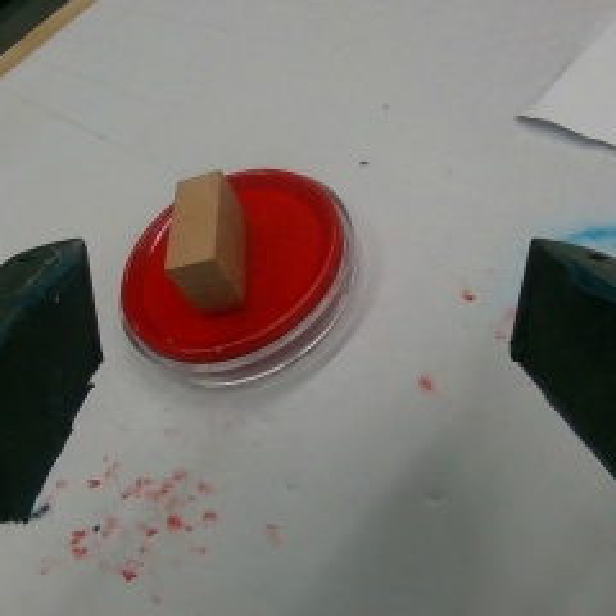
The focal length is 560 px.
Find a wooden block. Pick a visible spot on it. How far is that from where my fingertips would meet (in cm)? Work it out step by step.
Where the fingertips would meet: pixel (302, 284), depth ~ 10.8 cm
Wooden block: pixel (206, 242), depth ~ 15.0 cm
Ahead = object depth - fingertip depth = 15.0 - 10.8 = 4.2 cm
Right of the fingertips ~ -2.4 cm
Down from the fingertips ~ -1.3 cm
Distance = sqrt(ahead**2 + right**2 + down**2) = sqrt(4.2**2 + (-2.4)**2 + (-1.3)**2) = 5.0 cm
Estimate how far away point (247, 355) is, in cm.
15.7
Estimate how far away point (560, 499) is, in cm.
12.1
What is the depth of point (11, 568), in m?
0.158
